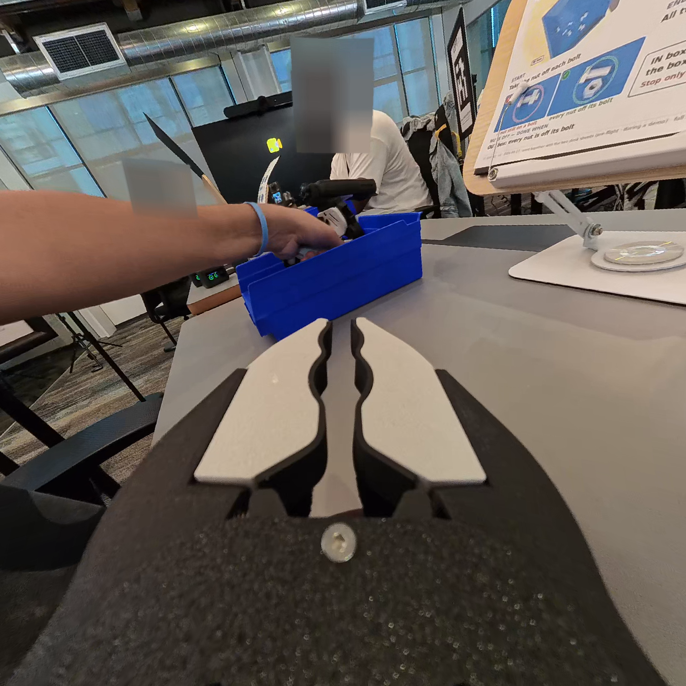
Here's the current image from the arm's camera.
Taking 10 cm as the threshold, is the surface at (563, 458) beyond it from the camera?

yes

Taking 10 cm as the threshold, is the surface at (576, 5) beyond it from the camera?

yes

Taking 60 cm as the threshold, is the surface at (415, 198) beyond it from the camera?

yes

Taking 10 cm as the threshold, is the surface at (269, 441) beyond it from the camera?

no

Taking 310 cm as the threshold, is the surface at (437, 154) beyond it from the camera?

no

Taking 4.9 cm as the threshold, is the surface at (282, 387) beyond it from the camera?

yes

